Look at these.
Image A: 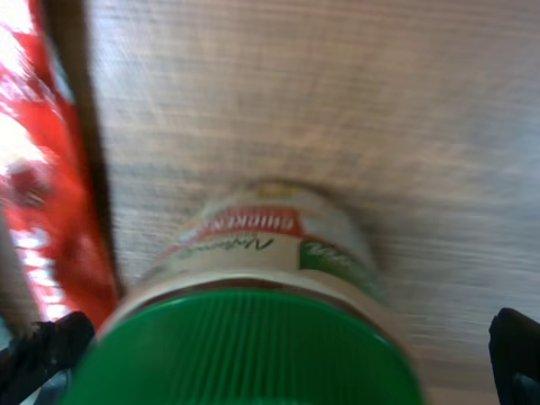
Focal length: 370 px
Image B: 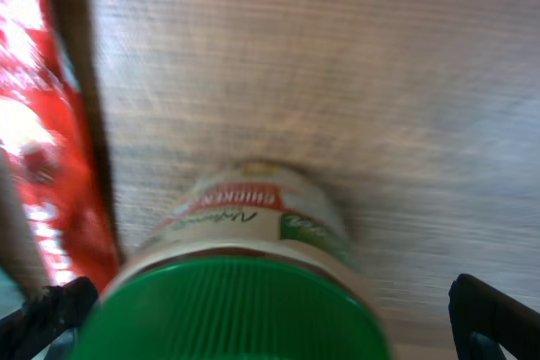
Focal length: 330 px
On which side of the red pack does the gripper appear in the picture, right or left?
Right

